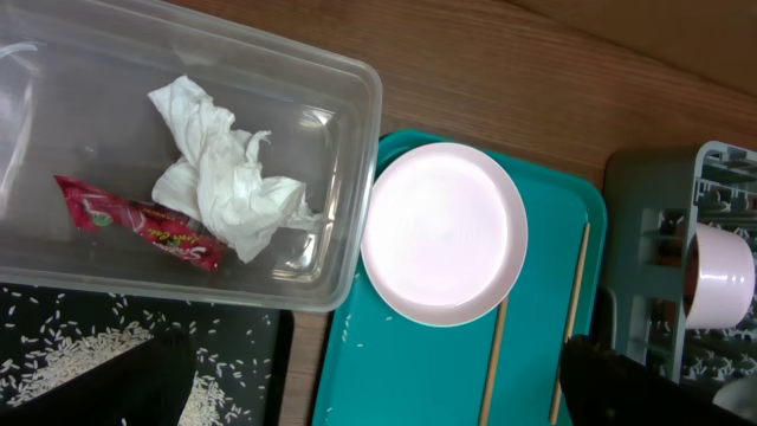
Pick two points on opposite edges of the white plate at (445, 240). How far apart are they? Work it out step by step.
Physical size ≈ 18.6 cm
Edge pixels: (428, 324), (464, 146)
Size in the image = √((464 − 428)² + (324 − 146)²) = 182 px
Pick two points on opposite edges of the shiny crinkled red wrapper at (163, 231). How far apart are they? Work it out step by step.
Physical size ≈ 13.0 cm
Edge pixels: (65, 199), (222, 250)
Size in the image = √((222 − 65)² + (250 − 199)²) = 165 px
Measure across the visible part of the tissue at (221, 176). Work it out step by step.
Physical size ≈ 8.7 cm
Edge pixels: (193, 218), (250, 134)
Size in the image = √((250 − 193)² + (218 − 134)²) = 102 px
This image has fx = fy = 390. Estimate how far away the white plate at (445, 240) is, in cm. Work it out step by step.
Depth = focal length × physical size / size in the image = 390 × 18.6 / 182 = 39.9 cm
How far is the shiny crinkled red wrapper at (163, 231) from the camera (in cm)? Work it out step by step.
Depth = focal length × physical size / size in the image = 390 × 13.0 / 165 = 30.7 cm
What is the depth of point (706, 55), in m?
0.472
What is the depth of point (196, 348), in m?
0.343
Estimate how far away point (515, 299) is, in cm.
43.5
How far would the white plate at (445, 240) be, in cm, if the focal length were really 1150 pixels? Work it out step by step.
Depth = focal length × physical size / size in the image = 1150 × 18.6 / 182 = 117.5 cm
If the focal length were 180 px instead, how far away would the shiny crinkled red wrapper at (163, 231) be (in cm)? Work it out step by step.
Depth = focal length × physical size / size in the image = 180 × 13.0 / 165 = 14.2 cm
